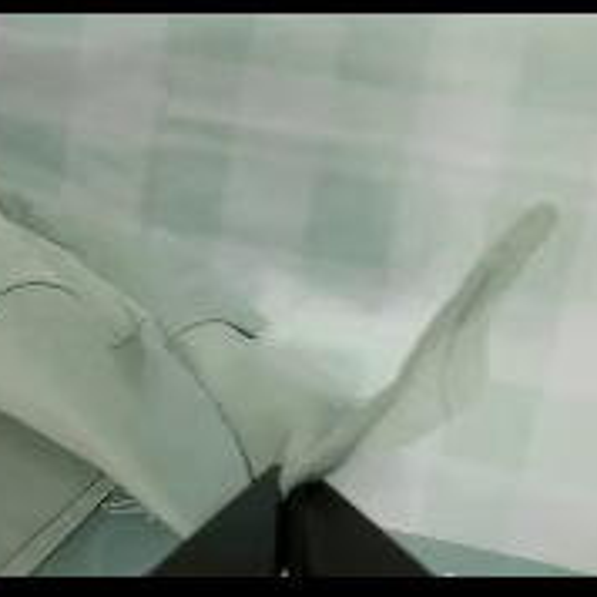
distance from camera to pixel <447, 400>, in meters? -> 0.348 m.
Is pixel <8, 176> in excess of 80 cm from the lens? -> No.
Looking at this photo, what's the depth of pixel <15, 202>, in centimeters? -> 35.3 cm.
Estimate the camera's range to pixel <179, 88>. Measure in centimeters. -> 35.1 cm.
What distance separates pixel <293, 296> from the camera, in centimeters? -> 35.2 cm.
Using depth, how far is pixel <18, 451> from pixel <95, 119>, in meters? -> 0.157 m.
